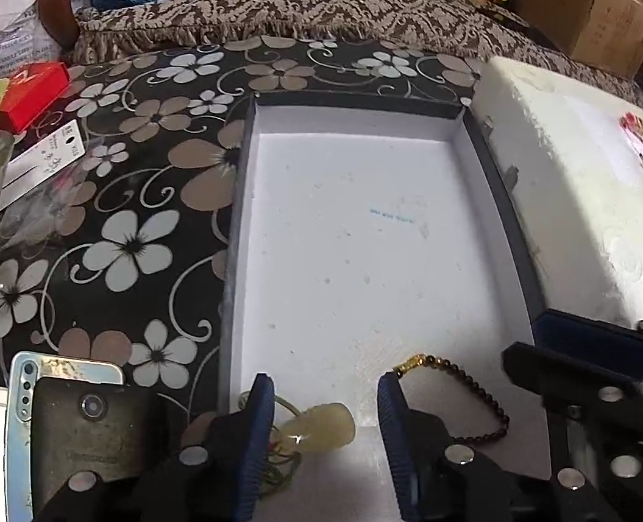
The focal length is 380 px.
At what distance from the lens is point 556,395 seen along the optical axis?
94 mm

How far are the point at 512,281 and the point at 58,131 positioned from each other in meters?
0.42

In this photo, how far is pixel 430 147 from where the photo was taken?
0.29 meters

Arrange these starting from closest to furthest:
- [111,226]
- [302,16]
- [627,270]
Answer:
[627,270]
[111,226]
[302,16]

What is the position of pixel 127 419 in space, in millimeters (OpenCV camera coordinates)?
(-99, 79, 160)

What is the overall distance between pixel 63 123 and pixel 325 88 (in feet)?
0.90

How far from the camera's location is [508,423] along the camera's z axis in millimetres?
185

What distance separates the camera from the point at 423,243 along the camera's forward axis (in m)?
0.24

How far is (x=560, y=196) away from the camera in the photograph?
17.0 centimetres

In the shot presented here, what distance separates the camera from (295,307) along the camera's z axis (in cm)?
21.5

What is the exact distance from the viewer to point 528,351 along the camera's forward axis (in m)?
0.12

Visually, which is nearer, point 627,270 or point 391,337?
point 627,270

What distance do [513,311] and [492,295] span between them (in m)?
0.02

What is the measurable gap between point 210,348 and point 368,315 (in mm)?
93

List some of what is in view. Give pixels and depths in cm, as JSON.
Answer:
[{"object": "white foam slab", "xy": [584, 188], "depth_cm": 16.1}, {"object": "red box", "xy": [35, 89], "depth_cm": 29.6}, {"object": "gold charm", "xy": [414, 363], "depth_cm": 20.0}, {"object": "shallow white-lined box", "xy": [363, 212], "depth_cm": 25.3}]

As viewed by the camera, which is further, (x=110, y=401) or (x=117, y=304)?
(x=117, y=304)

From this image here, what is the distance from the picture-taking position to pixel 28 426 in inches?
5.51

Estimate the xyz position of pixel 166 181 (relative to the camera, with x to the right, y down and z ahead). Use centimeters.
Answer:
(-11.7, -6.3, 26.5)
